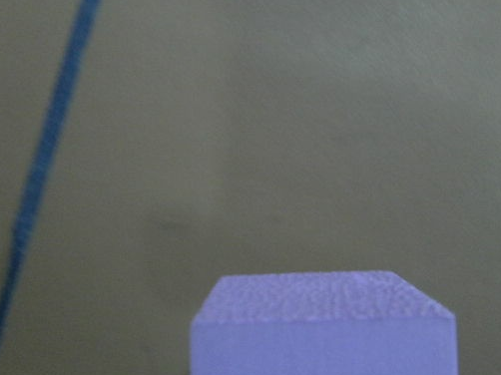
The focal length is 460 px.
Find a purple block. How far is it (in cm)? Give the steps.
Location: (314, 341)
Endpoints: (192, 341), (455, 341)
Span in pixels = 455 − 192 = 263 px
Actual span ≈ 5.8 cm
Distance from the camera = focal length × actual span / span in pixels = 460 × 5.8 / 263 = 10.1 cm
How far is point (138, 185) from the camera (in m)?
0.220
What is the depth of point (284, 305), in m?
0.114
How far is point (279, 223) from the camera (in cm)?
21.6
